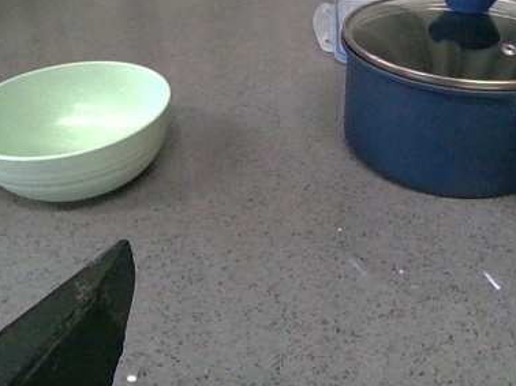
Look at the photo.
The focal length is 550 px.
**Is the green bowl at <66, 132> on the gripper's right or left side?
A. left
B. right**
A.

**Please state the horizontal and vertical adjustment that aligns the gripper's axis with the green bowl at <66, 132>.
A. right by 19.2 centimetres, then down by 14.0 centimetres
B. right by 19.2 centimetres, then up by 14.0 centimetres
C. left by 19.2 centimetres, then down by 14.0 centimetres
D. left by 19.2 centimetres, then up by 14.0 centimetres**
C.

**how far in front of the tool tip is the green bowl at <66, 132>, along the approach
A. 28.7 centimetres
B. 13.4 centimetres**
A.

